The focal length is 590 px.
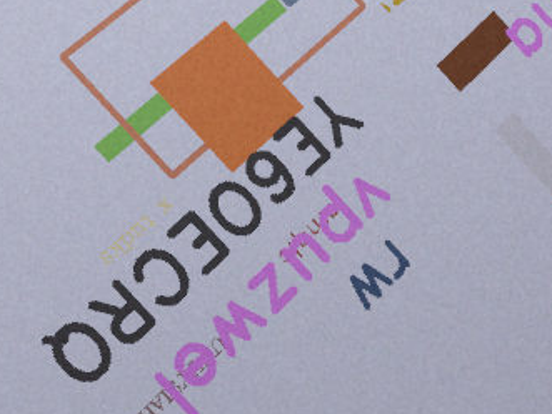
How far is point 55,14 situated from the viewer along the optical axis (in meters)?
0.187

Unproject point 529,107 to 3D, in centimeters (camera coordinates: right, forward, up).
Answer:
(9.1, 23.3, 3.6)

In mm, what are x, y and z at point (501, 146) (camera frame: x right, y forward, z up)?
(80, 226, 21)

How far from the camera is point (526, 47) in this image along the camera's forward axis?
237 mm

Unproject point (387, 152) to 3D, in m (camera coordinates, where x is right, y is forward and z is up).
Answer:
(0.038, 0.212, 0.018)

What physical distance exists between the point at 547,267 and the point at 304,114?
4.03 inches

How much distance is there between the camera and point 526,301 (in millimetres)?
218

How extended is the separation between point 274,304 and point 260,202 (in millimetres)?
33

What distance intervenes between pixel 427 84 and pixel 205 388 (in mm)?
131

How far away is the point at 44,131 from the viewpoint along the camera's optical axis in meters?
0.179

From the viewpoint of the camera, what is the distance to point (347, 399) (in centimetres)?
19.2

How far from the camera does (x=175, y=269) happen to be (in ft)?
0.602

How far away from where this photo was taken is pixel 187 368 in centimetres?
17.9

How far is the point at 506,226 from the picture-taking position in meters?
0.221

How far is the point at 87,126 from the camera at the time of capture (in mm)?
183
